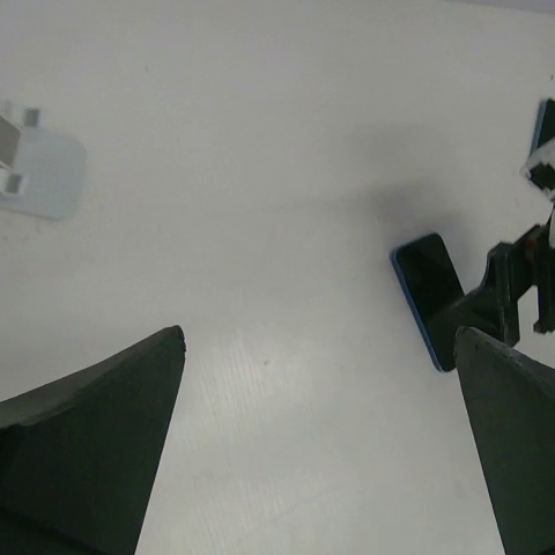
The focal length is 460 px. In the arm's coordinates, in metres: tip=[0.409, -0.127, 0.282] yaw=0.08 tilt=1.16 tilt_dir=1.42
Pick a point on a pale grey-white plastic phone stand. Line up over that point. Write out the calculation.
Pale grey-white plastic phone stand: pixel (9, 162)
Spot straight below the gripper: (179, 366)
Gap right in the picture ≈ -0.130 m
Gap up in the picture ≈ 0.134 m
Picture right, in the arm's axes = (cos(yaw), sin(yaw)) = (cos(0.08), sin(0.08)) = (0.997, 0.080)
Picture up, in the arm's axes = (-sin(yaw), cos(yaw)) = (-0.080, 0.997)
Move = gap right × picture right + gap up × picture up = -0.130 × (0.997, 0.080) + 0.134 × (-0.080, 0.997) = (-0.140, 0.123) m
Target = tip + move = (0.409, -0.127) + (-0.140, 0.123) = (0.269, -0.004) m
Distance to move = √((-0.140)² + 0.123²) = 0.186 m
Lined up before the move (within 0.02 m)? 0.186 ≥ 0.02, so no
